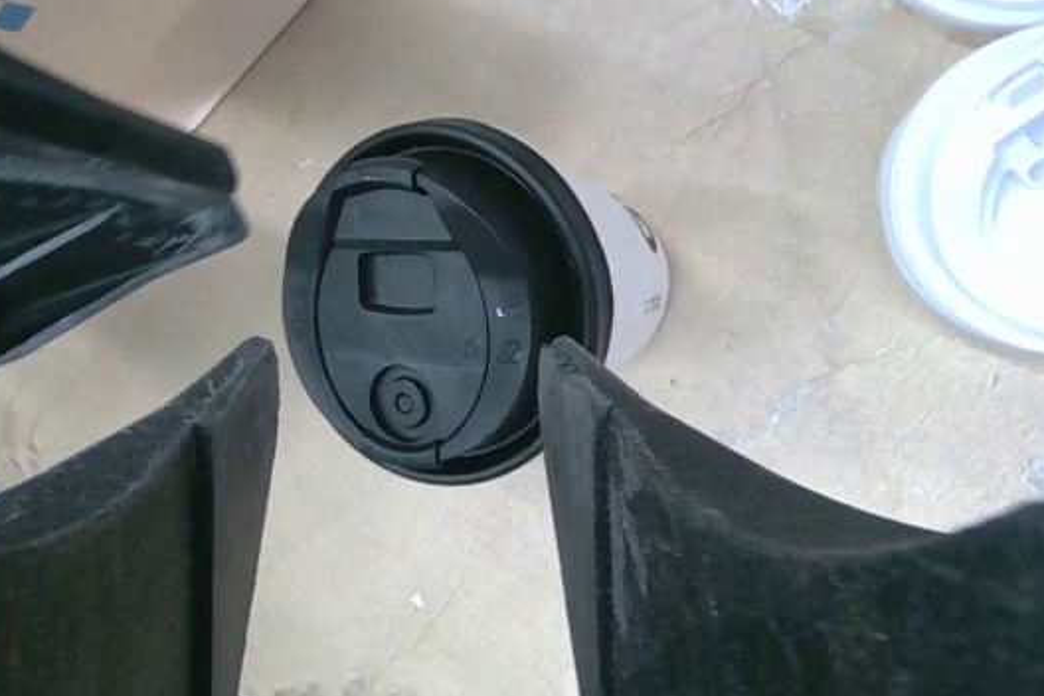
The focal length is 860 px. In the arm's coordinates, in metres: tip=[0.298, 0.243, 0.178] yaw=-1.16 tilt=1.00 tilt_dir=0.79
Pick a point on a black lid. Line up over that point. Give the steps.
Black lid: at (428, 277)
Spot straight below the gripper: (495, 339)
Offset right in the picture ~ -0.015 m
Offset up in the picture ~ 0.013 m
Picture right, in the arm's axes = (cos(yaw), sin(yaw)) = (cos(-1.16), sin(-1.16)) = (0.399, -0.917)
Picture up, in the arm's axes = (-sin(yaw), cos(yaw)) = (0.917, 0.399)
Move = offset right * picture right + offset up * picture up = -0.015 * (0.399, -0.917) + 0.013 * (0.917, 0.399) = (0.006, 0.019) m
Target = tip + move = (0.298, 0.243) + (0.006, 0.019) = (0.304, 0.262) m
Length of the move = sqrt(0.006**2 + 0.019**2) = 0.01992 m
Lined up before moving (within 0.02 m)? 0.01992 < 0.02, so yes
